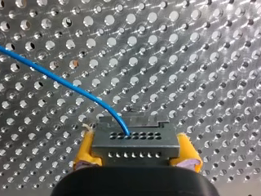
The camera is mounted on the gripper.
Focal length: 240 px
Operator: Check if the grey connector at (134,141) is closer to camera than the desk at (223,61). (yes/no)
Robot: Yes.
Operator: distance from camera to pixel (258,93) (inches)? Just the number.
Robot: 10.1
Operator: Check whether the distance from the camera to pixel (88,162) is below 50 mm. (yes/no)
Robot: No.
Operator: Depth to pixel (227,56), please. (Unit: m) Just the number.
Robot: 0.243
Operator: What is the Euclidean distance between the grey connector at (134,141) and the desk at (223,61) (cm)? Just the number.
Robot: 16.6
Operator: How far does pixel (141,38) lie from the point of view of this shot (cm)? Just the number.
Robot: 23.9
